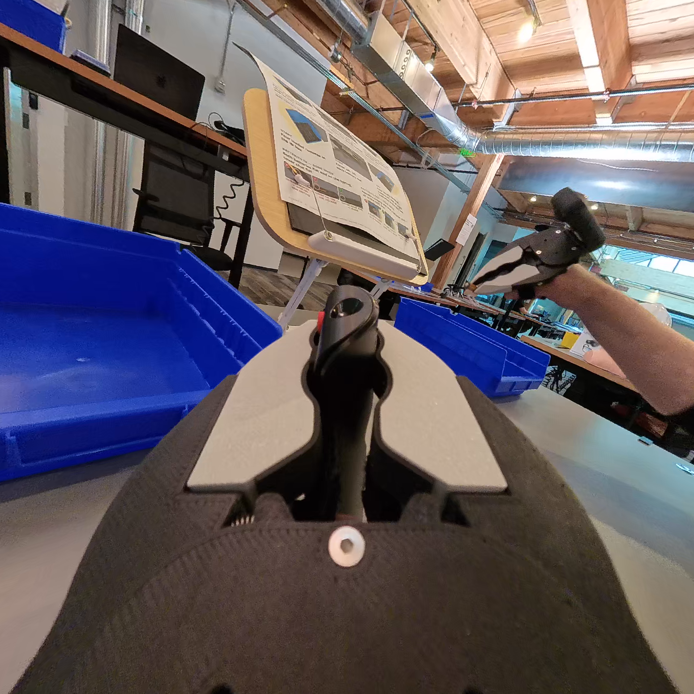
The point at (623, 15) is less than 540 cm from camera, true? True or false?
True
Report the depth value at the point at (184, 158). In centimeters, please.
Roughly 198.8 cm
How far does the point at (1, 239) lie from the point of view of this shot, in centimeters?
Roughly 29.2 cm
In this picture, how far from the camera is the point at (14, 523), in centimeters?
Roughly 14.7 cm
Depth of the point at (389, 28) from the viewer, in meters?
Roughly 2.788 m
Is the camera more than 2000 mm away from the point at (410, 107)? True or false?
True
